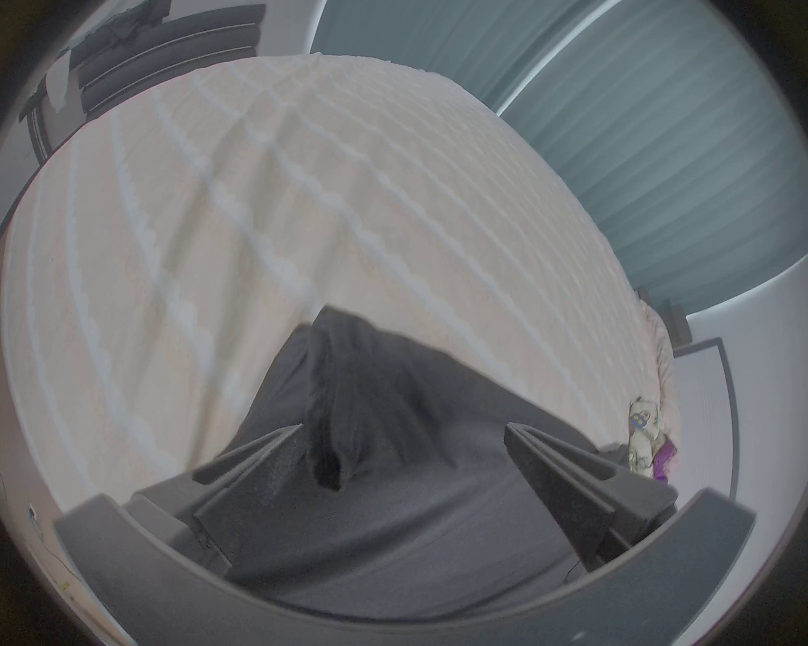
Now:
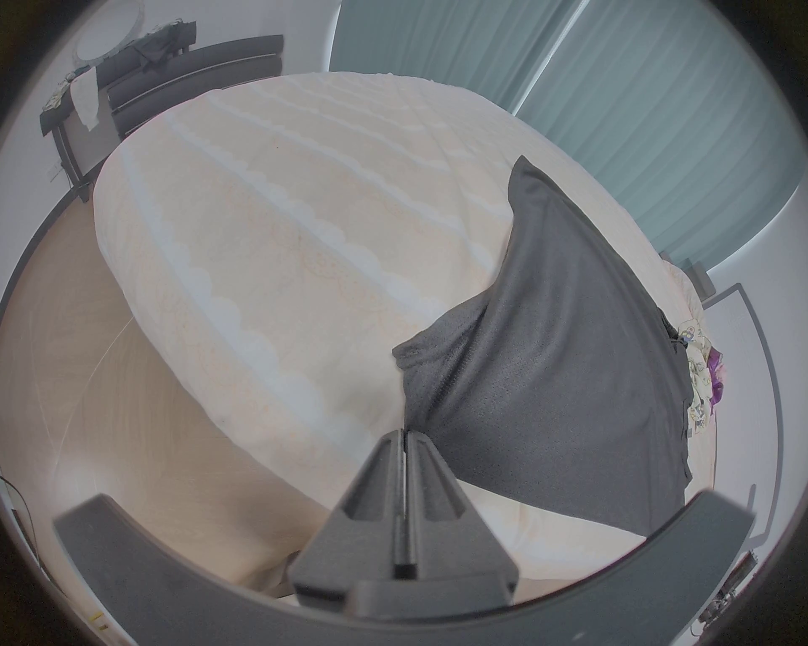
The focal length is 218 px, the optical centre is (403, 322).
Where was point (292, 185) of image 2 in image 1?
out of view
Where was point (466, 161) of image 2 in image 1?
[225, 219]
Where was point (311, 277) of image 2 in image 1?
out of view
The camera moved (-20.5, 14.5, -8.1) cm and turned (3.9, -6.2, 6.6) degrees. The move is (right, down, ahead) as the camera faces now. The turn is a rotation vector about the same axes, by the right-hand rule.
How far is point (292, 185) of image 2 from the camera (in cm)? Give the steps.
In image 1: out of view, so can't triangulate
Depth ≈ 13.6 cm
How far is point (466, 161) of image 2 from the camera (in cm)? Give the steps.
In image 1: (225, 219)
Lens distortion: too large to triangulate
Depth ≈ 22.6 cm
